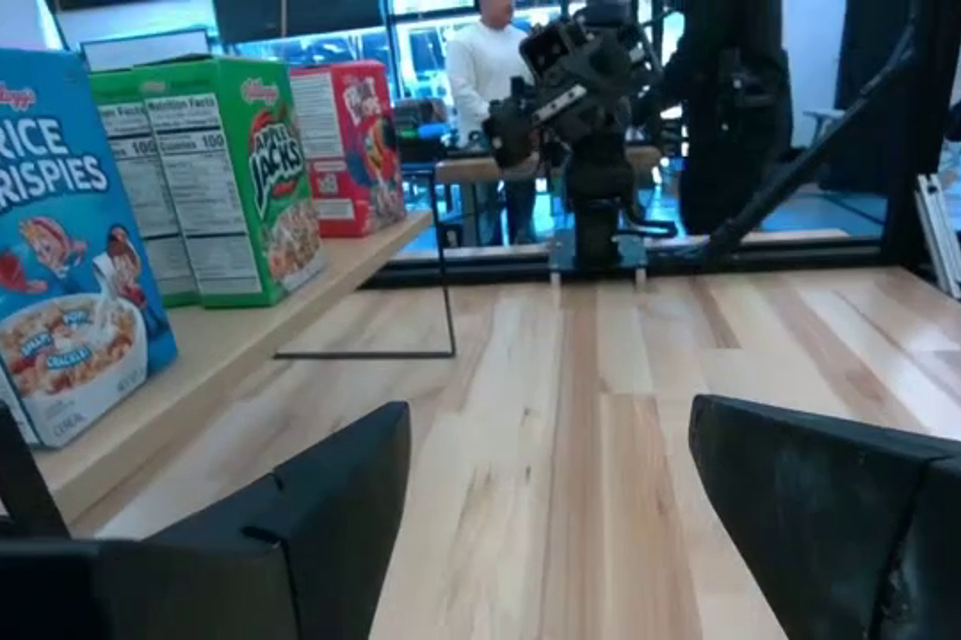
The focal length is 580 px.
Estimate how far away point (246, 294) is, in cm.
30.2
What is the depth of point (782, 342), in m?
0.539
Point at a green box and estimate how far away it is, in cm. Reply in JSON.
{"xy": [116, 91], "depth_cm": 27.4}
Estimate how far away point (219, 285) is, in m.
0.302
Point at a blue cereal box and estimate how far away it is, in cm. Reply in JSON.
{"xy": [45, 322], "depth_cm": 18.5}
